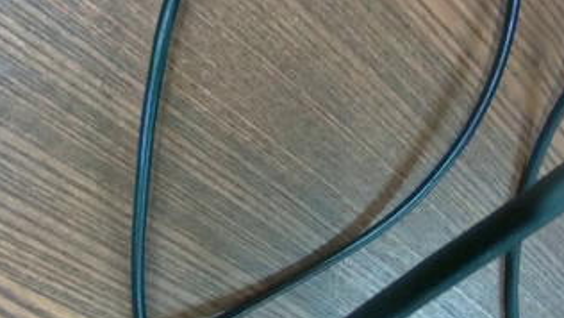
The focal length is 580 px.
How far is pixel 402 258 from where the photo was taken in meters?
0.181

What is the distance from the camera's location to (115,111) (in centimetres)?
14.1

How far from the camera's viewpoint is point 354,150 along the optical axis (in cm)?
16.7

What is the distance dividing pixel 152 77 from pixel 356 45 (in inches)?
2.19

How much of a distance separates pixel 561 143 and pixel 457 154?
0.140ft

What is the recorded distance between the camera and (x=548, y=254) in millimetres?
203

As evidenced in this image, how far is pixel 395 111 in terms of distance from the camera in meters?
0.169

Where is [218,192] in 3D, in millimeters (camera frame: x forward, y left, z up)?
(155, 17, -9)

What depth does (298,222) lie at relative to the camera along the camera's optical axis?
16.5cm

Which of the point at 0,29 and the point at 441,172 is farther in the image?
the point at 441,172

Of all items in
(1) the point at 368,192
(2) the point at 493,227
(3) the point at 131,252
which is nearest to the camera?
(2) the point at 493,227

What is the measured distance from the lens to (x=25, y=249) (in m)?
0.140

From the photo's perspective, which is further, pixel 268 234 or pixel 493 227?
pixel 268 234

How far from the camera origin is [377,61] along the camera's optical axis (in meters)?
0.163

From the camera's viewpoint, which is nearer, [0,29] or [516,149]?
[0,29]

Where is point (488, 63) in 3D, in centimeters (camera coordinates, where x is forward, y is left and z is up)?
(17.7, -6.1, 2.8)

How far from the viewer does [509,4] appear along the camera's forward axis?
0.174 meters

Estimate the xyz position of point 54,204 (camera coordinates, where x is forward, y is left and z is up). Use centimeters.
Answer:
(14.0, 5.6, -1.1)

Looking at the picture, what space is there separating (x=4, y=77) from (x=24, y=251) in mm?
42

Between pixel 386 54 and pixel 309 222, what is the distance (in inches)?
2.02

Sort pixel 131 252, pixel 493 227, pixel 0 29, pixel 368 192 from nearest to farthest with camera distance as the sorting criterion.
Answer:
pixel 493 227, pixel 0 29, pixel 131 252, pixel 368 192

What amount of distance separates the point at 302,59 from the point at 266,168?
30 millimetres

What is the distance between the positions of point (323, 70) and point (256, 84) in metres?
0.019
